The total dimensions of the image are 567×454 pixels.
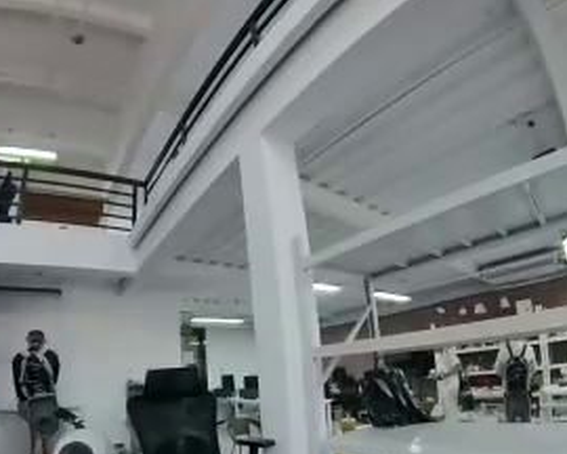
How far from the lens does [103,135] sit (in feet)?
19.48

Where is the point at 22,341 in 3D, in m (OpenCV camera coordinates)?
(-3.271, 1.245, 2.962)

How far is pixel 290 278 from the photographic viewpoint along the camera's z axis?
1523 mm

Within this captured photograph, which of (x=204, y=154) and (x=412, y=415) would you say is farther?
(x=204, y=154)

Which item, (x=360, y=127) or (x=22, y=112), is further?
(x=22, y=112)

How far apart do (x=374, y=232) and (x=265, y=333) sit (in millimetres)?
672

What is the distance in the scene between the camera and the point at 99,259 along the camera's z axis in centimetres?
316.9

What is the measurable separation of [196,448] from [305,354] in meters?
0.76

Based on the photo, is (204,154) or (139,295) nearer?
(204,154)

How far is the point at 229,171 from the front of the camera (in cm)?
209.2

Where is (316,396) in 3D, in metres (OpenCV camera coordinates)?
(0.171, 0.734, 1.291)

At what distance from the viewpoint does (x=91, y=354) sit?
3492 mm

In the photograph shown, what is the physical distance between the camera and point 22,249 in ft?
8.79

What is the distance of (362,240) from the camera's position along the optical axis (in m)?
1.30

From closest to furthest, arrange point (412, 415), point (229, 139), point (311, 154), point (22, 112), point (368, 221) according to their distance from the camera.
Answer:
point (412, 415) → point (229, 139) → point (311, 154) → point (368, 221) → point (22, 112)

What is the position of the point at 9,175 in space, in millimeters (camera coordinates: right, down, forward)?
(-3181, -862, 3089)

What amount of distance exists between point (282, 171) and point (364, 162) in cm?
103.7

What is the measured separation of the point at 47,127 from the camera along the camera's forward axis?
5348 mm

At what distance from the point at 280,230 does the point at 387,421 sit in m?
1.09

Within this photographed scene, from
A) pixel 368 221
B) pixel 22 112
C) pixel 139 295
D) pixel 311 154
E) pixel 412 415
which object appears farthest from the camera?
pixel 22 112

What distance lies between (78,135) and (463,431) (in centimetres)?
723.9

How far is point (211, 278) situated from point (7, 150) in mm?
4800

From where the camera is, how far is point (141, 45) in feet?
15.34
